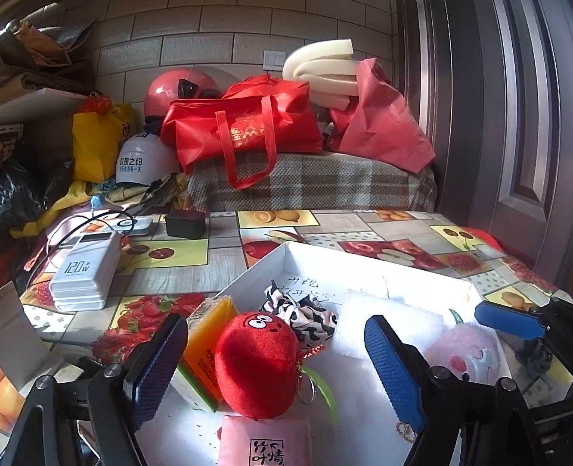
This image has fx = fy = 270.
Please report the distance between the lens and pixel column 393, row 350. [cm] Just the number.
8
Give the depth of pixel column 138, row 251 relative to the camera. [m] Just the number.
0.36
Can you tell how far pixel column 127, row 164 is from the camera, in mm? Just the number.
644
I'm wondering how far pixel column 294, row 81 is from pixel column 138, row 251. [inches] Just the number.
23
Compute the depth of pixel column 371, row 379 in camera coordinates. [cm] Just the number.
18
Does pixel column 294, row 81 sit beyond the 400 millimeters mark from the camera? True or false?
true
